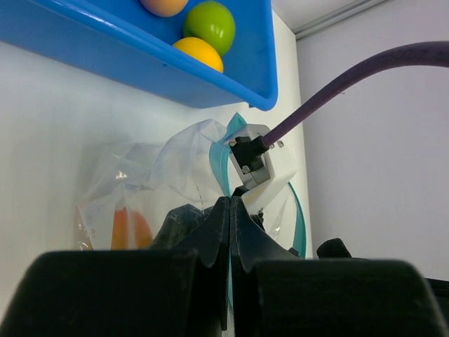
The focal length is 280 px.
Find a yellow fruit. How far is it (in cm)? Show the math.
Position in the image: (193, 47)
Opposite edges: (180, 39), (221, 62)
Size in pixels = √((221 - 180)² + (62 - 39)²) = 47 px
Physical size ≈ 6.1 cm
Distance from the camera = focal length · physical size / size in pixels = 280 · 6.1 / 47 = 36.3 cm
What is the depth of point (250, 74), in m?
0.42
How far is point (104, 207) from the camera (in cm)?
29.9
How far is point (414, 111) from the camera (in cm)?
66.2
